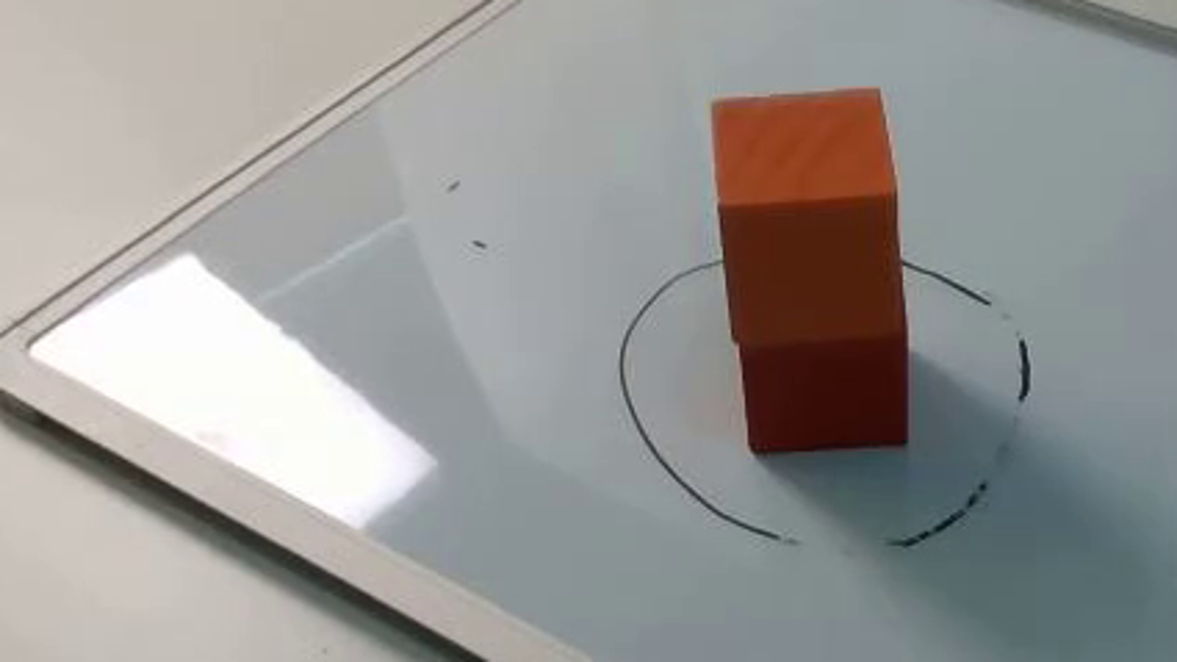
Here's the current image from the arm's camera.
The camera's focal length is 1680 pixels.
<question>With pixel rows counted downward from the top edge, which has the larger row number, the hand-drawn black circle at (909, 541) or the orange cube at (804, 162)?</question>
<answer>the hand-drawn black circle</answer>
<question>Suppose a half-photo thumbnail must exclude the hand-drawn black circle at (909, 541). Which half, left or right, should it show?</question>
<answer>left</answer>
